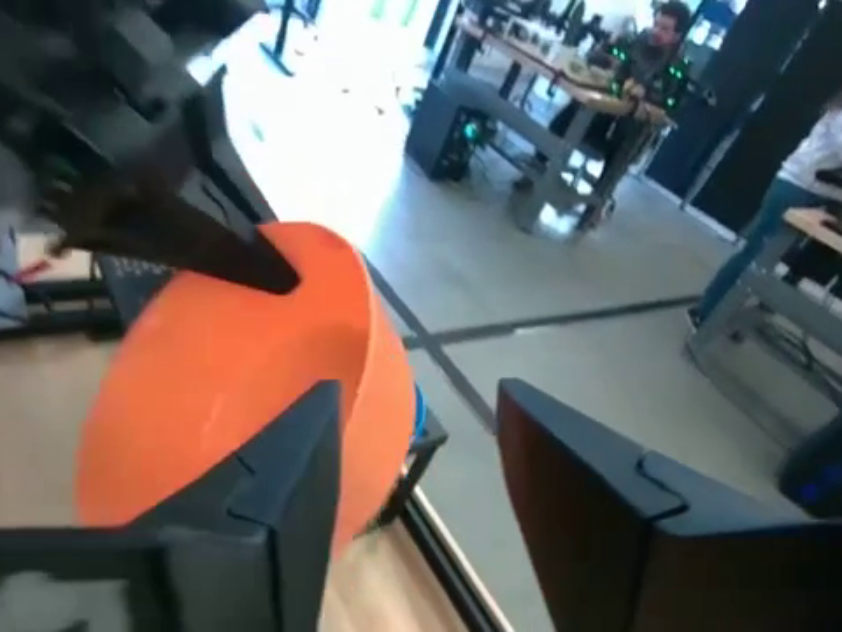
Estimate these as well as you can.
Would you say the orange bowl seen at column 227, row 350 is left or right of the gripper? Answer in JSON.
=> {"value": "left"}
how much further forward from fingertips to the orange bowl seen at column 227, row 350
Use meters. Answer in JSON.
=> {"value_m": 0.106}
